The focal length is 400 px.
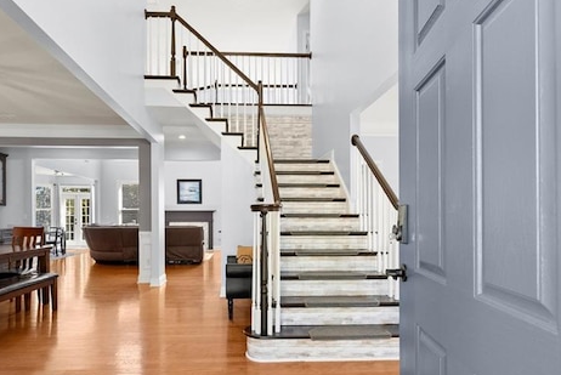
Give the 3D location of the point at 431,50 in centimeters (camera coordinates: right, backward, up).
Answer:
(39, -111, 36)

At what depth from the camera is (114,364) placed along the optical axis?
268 cm

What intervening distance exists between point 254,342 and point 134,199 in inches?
443

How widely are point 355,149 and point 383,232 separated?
116cm

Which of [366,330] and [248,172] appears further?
[248,172]

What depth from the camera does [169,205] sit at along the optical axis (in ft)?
40.0

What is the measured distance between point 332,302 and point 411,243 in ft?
7.34

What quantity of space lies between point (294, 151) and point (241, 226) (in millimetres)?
2234

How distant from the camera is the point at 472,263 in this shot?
852mm

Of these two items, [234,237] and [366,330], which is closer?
[366,330]

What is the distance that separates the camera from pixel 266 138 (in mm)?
4451

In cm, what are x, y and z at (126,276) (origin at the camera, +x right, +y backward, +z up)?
(-269, -674, -155)

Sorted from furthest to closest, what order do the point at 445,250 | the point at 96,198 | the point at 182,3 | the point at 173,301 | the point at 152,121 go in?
the point at 96,198
the point at 182,3
the point at 152,121
the point at 173,301
the point at 445,250

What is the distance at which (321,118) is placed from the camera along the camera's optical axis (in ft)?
20.3

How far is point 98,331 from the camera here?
3.45 meters

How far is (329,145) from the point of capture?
5677 millimetres

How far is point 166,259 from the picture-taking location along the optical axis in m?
8.35

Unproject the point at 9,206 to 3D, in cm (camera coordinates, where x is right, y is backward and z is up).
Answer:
(-697, -976, -50)

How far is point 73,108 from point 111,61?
192 cm

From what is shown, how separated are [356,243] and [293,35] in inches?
254

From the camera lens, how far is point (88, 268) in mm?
7591

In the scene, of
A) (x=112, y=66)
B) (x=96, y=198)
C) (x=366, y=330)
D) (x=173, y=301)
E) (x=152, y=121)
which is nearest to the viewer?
(x=366, y=330)

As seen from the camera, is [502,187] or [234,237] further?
[234,237]
